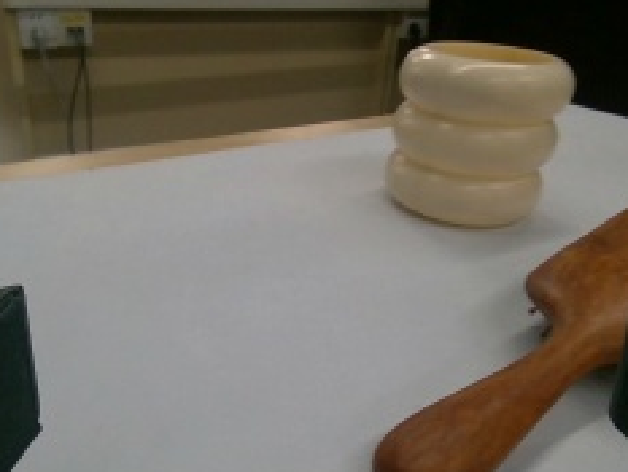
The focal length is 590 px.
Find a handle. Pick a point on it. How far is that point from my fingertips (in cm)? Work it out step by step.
Where the fingertips would meet: at (313, 307), depth ≈ 11.2 cm
Handle: at (446, 449), depth ≈ 18.1 cm
Ahead = object depth - fingertip depth = 18.1 - 11.2 = 6.9 cm
Right of the fingertips ≈ 4.7 cm
Down from the fingertips ≈ 4.5 cm
Total distance = √(ahead² + right² + down²) = √(6.9² + 4.7² + 4.5²) = 9.5 cm
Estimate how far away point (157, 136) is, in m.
1.654
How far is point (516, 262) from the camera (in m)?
0.336
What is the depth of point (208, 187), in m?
0.416
